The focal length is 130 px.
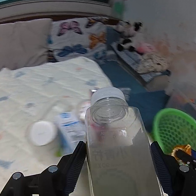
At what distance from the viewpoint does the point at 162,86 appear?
3.441ft

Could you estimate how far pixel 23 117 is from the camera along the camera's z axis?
0.995 ft

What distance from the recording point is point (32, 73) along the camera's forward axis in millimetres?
453

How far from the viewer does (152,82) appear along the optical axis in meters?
0.992

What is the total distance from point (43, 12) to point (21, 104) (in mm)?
1651

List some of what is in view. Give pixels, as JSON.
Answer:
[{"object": "clear square plastic bottle", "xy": [122, 163]}]

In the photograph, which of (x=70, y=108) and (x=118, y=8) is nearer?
(x=70, y=108)

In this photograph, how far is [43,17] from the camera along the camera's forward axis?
1191 mm

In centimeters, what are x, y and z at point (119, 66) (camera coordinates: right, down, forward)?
(21.8, -33.2, 132.0)

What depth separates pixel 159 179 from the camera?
74mm

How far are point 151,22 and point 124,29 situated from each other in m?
0.291

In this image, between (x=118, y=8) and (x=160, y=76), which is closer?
(x=160, y=76)

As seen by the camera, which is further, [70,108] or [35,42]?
[35,42]

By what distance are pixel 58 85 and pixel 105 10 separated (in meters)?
1.844

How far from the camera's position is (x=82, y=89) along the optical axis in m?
0.428

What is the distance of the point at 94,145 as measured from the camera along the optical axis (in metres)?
0.094

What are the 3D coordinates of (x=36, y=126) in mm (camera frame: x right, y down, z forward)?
(-106, 45, 203)

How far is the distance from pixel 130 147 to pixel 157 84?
104.3 cm
